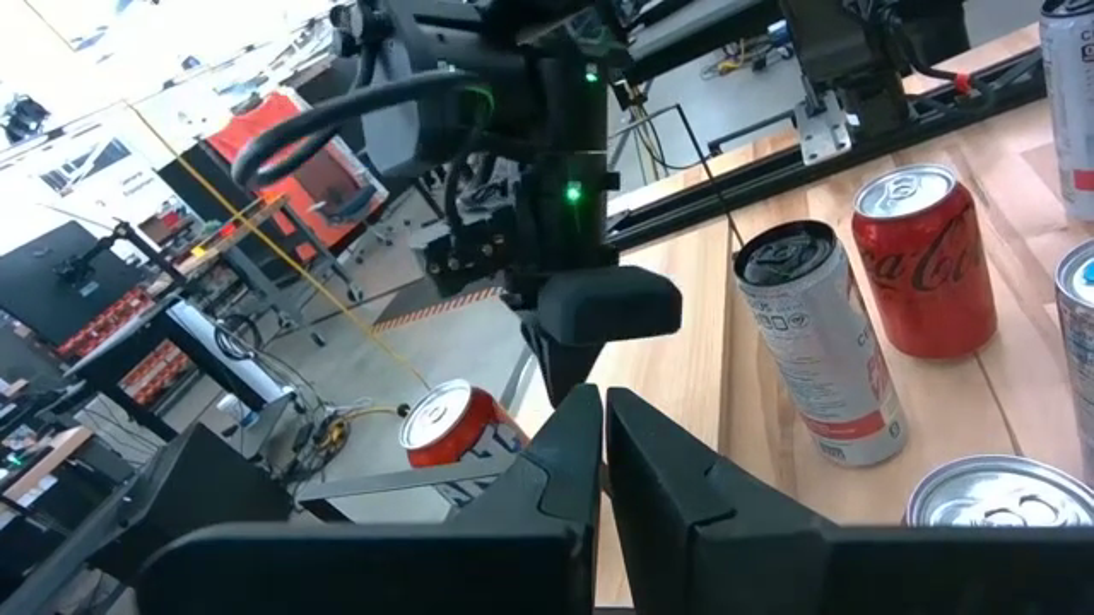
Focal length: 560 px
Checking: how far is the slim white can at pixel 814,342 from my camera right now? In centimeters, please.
about 29.8 centimeters

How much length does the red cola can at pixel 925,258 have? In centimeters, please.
about 13.1 centimeters

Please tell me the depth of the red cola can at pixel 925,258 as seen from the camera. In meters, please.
about 0.328 meters

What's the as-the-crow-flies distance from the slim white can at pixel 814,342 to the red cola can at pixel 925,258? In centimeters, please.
about 10.0 centimeters

